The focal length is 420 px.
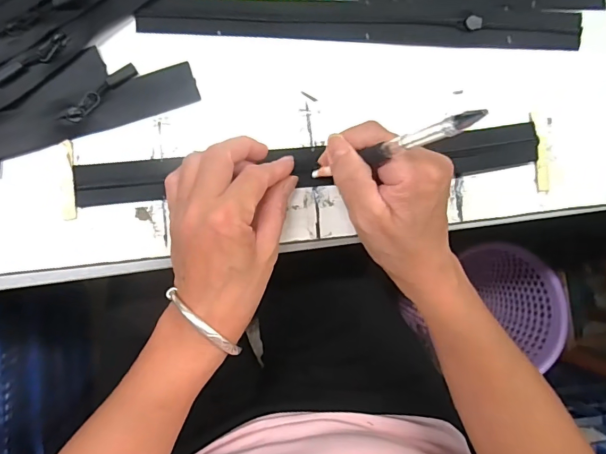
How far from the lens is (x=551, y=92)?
1.191 feet

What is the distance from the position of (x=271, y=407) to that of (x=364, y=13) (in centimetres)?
35.8

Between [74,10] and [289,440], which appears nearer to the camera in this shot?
[74,10]

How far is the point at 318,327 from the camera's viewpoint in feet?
1.562

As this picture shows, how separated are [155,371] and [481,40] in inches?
13.69

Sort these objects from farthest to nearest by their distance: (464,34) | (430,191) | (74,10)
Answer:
(464,34) → (74,10) → (430,191)

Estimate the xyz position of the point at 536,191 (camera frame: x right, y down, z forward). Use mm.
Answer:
(184, -29, 352)

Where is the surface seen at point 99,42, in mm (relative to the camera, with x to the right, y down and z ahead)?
(-152, -138, 297)

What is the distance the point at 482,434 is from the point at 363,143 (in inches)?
9.51

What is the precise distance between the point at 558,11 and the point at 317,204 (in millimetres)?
252

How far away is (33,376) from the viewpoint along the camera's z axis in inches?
27.15

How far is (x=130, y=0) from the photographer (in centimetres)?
30.2

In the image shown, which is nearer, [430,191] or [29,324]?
[430,191]

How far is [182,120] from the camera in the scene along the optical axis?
310 mm

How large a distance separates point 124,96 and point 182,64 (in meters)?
0.050

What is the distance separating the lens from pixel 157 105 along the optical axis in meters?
0.306

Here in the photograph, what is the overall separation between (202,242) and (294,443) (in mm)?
197

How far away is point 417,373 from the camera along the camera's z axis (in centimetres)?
44.0

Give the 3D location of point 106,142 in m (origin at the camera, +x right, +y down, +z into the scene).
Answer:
(-0.147, -0.063, 0.300)

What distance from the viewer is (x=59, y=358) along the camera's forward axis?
789mm

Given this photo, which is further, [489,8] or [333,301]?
[333,301]

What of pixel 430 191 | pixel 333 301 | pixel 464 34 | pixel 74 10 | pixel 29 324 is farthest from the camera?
pixel 29 324

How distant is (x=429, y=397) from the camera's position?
1.423ft
